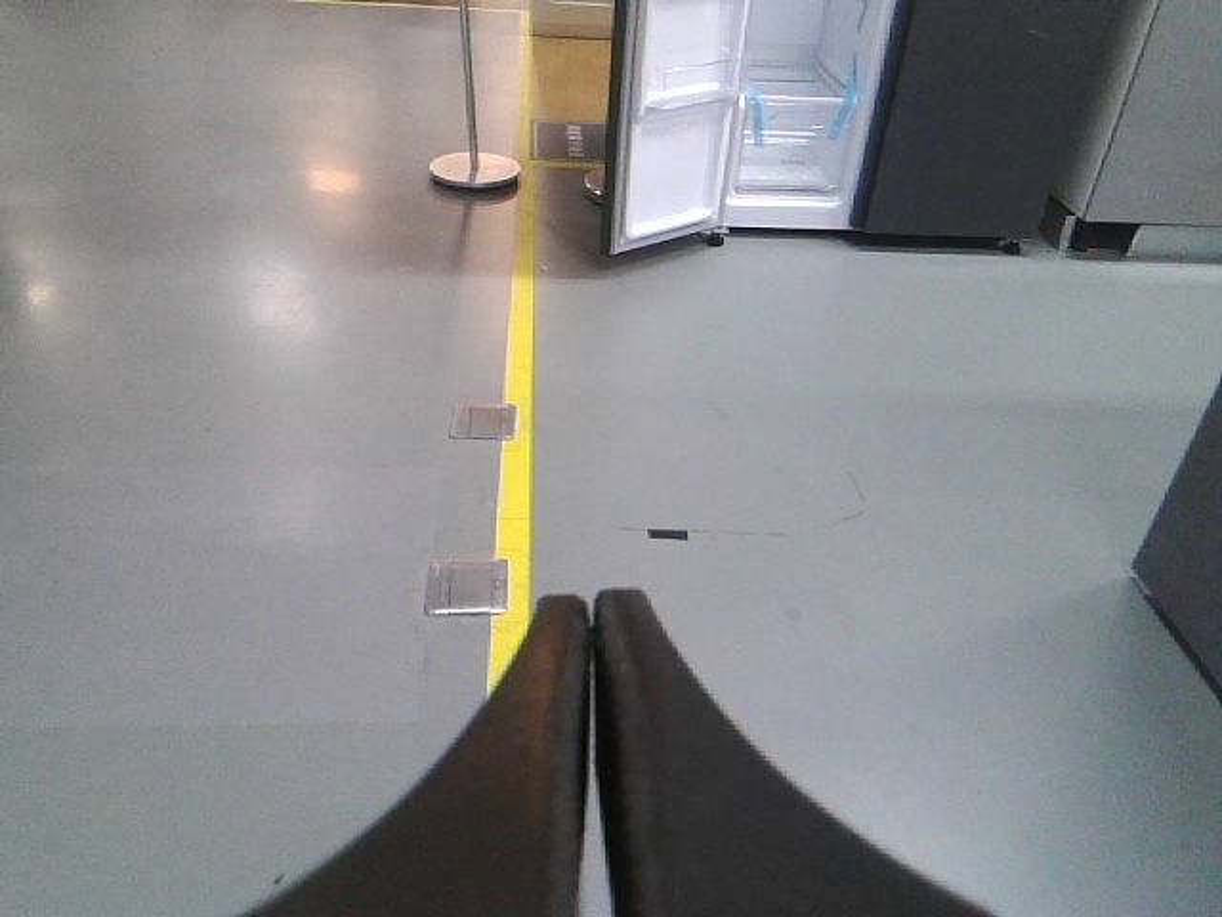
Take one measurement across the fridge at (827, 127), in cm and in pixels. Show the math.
Real size ≈ 118.7 cm
Endpoints: (608, 127), (1072, 127)
Size in pixels = 1072 - 608 = 464 px
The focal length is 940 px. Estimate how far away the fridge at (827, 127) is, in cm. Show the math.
Depth = focal length · real size / size in pixels = 940 · 118.7 / 464 = 240.5 cm
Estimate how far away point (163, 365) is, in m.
1.880
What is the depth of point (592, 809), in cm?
10.4
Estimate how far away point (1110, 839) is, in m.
1.093
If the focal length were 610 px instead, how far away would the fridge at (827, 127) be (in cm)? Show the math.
Depth = focal length · real size / size in pixels = 610 · 118.7 / 464 = 156.0 cm
